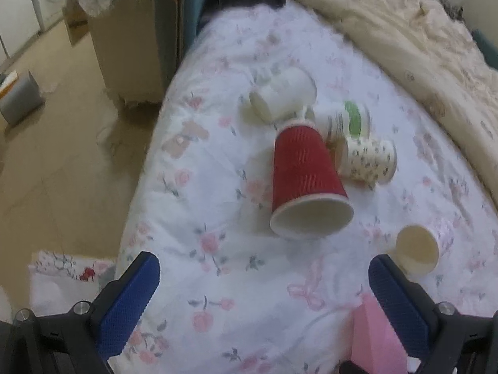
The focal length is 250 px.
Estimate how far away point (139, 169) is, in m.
0.82
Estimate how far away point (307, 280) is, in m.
0.26
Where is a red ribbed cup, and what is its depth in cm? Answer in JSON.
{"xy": [304, 176], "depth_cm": 23.6}
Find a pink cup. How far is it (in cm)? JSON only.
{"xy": [372, 344], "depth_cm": 18.8}
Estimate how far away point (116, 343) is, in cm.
6.2
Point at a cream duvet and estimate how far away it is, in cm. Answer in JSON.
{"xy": [462, 87], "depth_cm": 50.6}
